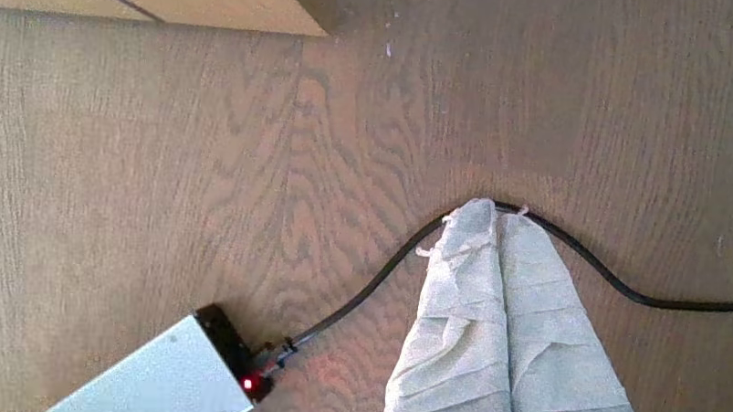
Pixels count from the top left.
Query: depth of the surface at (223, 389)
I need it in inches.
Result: 21.4
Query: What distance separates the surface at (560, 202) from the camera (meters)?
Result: 0.539
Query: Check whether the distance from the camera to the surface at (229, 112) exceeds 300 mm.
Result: yes
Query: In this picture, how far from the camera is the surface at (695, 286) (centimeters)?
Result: 51.8
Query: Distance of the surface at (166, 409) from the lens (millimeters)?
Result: 552
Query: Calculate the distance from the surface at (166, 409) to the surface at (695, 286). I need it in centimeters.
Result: 50.2
